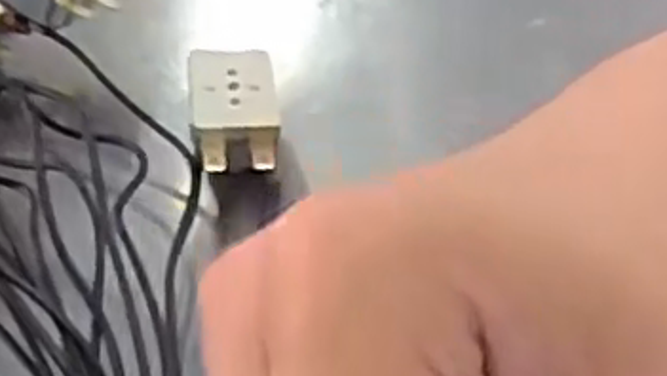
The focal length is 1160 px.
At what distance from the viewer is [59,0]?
15.48 inches

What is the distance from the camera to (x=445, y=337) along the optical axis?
0.455ft

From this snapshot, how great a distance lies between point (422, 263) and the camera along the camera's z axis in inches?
5.59

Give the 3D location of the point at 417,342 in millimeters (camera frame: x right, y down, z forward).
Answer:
(10, 18, 137)

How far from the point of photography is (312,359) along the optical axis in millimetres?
136

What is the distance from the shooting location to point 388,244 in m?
0.142

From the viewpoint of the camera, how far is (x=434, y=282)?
0.140 meters

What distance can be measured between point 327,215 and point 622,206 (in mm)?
47

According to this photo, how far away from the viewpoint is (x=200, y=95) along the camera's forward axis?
35.8 cm

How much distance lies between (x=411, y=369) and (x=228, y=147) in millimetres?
224

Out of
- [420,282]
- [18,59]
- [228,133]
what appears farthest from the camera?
[18,59]

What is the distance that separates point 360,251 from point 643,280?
0.131 feet

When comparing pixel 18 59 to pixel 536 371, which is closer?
pixel 536 371

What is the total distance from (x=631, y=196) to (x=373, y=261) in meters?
0.049

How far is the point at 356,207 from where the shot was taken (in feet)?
0.476

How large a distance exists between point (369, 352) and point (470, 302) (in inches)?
0.60

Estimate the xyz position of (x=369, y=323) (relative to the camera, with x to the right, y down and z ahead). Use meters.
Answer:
(0.004, 0.016, 0.136)

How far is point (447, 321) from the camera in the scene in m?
0.139

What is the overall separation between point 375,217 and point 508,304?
0.020 metres

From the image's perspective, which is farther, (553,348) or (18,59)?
(18,59)

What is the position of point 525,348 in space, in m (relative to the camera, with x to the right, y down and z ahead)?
(0.024, 0.020, 0.144)

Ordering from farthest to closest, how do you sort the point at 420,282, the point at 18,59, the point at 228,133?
the point at 18,59, the point at 228,133, the point at 420,282

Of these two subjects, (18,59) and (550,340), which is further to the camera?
(18,59)
